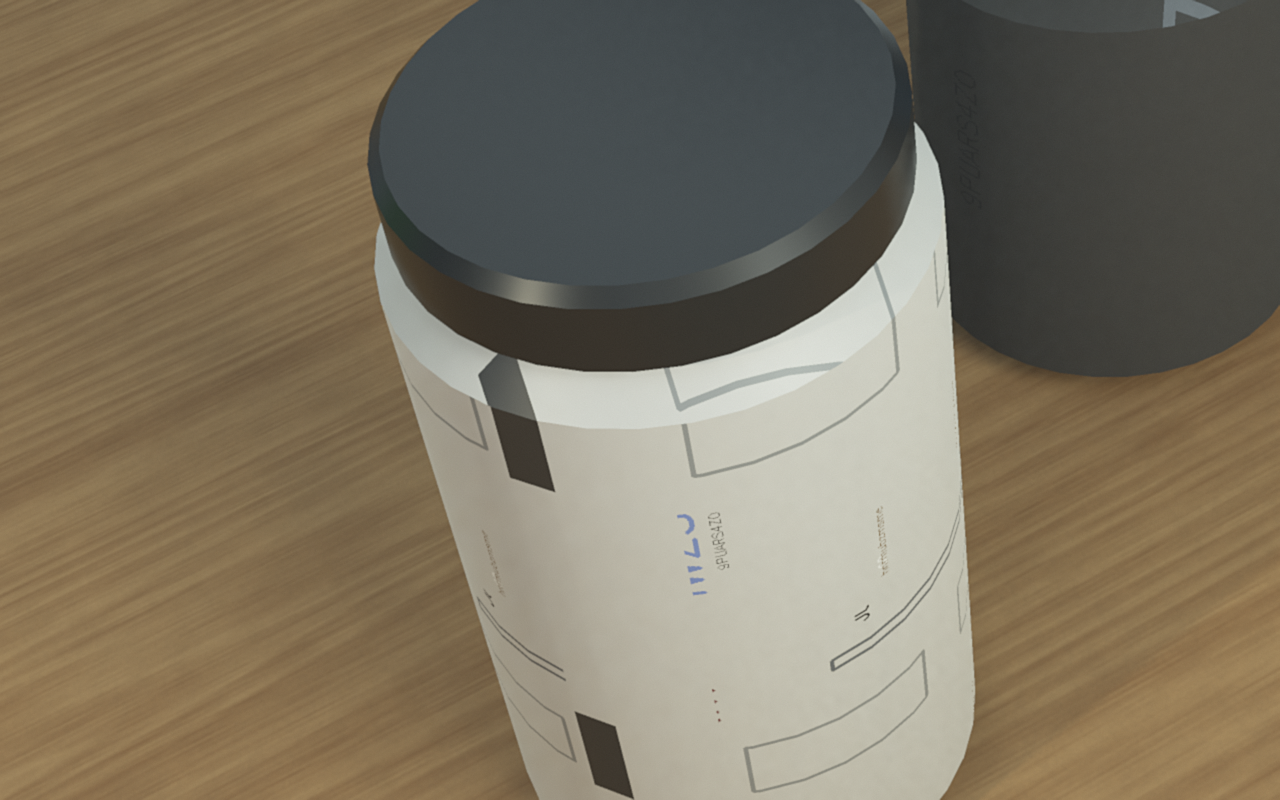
What is the depth value of the spot at (555, 439) in millimeters?
Answer: 297 millimeters
Depth reading at the jar at pixel (688, 390) in millimeters?
Answer: 291 millimeters
From this vantage point, how far off is the spot at (683, 302) in millimeters?
Answer: 281 millimeters
Distance of the spot at (1259, 166) from the lens in millimeters?
Answer: 408 millimeters
What is the direct line distance between the spot at (510, 427) and the jar at pixel (688, 390) in millimeters?
Answer: 24 millimeters
How far off is the spot at (402, 329) from whoever took this picture in millimeters?
Answer: 309 millimeters
